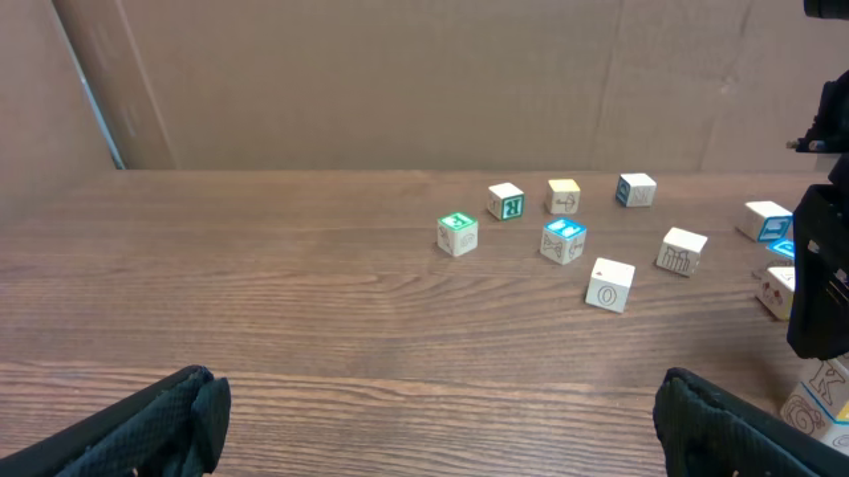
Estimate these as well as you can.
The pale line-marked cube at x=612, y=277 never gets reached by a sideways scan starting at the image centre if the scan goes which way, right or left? left
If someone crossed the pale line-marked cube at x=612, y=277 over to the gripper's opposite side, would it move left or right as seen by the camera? left
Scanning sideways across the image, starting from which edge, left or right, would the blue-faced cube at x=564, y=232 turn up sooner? right
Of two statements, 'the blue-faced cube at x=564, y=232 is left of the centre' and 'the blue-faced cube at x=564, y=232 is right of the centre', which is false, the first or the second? the first
